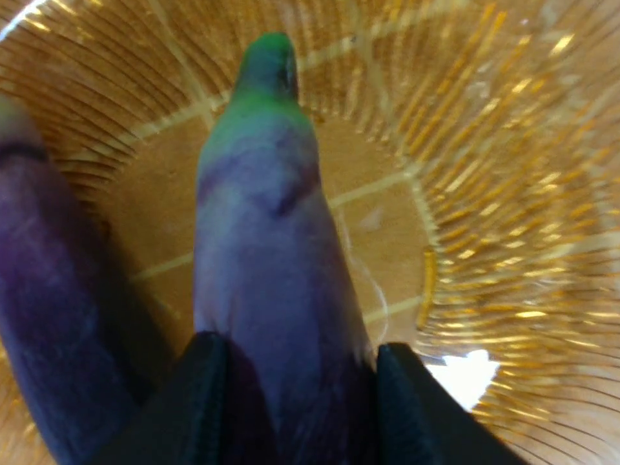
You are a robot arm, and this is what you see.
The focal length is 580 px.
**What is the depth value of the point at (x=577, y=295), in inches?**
7.0 inches.

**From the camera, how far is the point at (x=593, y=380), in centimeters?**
18.2 centimeters.

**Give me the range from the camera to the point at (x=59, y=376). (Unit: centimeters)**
13.8 centimeters.

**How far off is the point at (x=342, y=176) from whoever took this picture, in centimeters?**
17.2 centimeters.

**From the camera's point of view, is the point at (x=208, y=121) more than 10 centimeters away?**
Yes.

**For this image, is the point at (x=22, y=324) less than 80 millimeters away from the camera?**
No.

